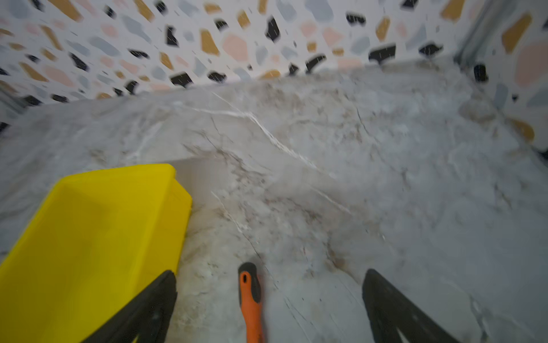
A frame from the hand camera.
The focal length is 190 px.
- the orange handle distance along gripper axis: 6.2cm
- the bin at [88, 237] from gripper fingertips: 34.0cm
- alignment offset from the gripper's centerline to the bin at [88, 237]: 27.6cm left, then 12.7cm down
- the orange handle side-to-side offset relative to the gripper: 2.2cm left
